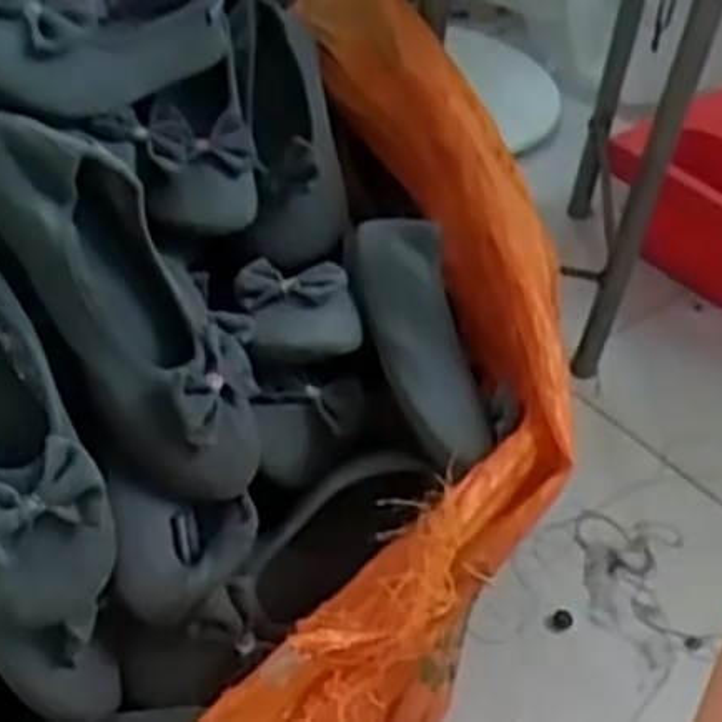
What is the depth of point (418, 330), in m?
0.736
